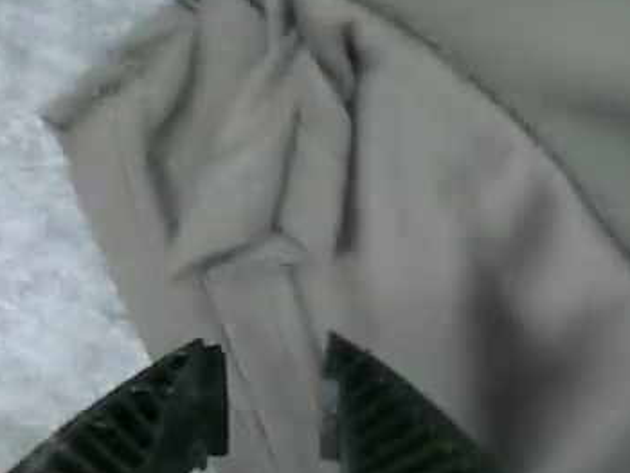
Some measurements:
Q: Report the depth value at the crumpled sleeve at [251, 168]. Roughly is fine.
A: Approximately 0.16 metres
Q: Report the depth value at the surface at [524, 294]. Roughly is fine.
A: Approximately 0.17 metres
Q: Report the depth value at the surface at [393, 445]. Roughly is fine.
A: Approximately 0.11 metres
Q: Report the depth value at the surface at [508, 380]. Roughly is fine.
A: Approximately 0.18 metres
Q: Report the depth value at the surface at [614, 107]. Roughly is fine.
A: Approximately 0.15 metres
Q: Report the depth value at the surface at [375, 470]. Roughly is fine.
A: Approximately 0.10 metres
